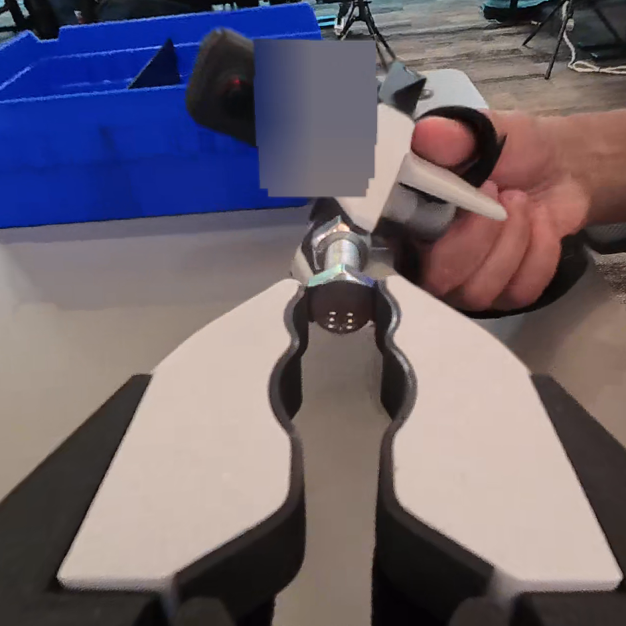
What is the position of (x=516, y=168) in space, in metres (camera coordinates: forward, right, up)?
(0.249, 0.098, 0.068)

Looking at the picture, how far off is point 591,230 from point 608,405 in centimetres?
21.0

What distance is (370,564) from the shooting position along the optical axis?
206mm

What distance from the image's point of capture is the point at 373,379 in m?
0.279

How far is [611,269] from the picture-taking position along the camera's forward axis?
147.0 centimetres

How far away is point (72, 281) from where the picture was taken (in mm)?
387

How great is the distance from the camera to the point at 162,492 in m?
0.074

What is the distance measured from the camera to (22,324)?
1.167 feet

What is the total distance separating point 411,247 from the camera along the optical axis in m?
0.241

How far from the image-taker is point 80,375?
0.312 metres

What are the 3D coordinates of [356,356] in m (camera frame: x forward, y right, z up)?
(0.293, 0.025, -0.024)

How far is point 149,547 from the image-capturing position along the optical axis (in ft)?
0.219

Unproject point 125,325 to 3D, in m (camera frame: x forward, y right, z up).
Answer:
(0.342, -0.115, -0.008)
